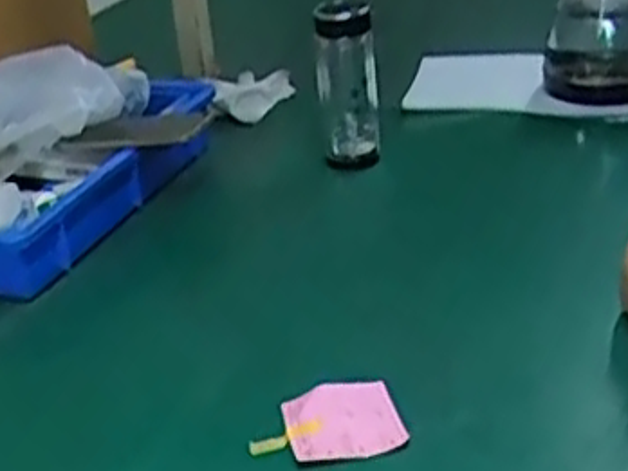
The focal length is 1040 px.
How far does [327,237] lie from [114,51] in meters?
0.645

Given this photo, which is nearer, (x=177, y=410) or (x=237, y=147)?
(x=177, y=410)

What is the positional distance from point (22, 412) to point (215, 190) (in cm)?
47.4

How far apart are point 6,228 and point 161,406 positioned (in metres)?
0.301

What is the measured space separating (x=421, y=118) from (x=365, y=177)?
0.176 meters

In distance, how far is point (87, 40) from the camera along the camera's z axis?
1581 millimetres

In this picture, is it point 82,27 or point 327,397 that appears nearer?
point 327,397

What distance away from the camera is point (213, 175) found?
1.275 meters

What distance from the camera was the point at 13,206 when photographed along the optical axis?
3.402 ft

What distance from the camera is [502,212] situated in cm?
108.3

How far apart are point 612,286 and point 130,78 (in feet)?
2.280

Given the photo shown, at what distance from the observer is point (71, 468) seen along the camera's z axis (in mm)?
774

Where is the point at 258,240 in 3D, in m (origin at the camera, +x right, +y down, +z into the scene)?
(-0.064, 0.006, 1.213)

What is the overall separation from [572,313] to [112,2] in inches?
39.08

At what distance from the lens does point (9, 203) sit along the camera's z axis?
40.90 inches

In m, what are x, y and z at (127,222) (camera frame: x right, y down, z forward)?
(-0.219, -0.015, 1.218)

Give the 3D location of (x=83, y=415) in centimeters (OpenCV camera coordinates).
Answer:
(-18.5, 14.5, 83.4)

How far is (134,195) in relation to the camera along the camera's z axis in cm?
115.3

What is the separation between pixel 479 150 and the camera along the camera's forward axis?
1.202m

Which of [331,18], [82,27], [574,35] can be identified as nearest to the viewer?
[331,18]

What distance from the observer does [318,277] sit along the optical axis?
3.736 ft

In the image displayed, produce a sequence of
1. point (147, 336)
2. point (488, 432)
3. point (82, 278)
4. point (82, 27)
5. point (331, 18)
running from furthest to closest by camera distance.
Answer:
point (82, 27) → point (331, 18) → point (82, 278) → point (147, 336) → point (488, 432)

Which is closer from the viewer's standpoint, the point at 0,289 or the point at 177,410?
the point at 177,410
